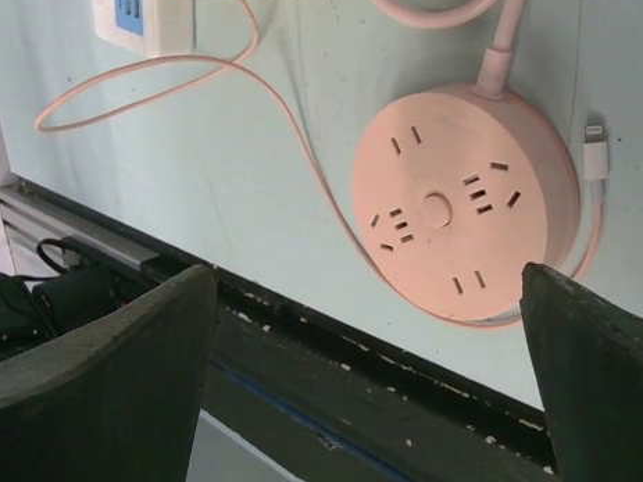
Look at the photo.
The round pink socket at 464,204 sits 0.24 metres from the camera.
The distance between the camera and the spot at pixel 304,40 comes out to 0.32 metres.
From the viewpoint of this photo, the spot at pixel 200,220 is 0.45 metres away.
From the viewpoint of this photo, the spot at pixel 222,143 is 0.40 metres away.
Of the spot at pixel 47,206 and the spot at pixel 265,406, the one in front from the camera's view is the spot at pixel 265,406.
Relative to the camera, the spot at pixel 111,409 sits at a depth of 0.09 metres.
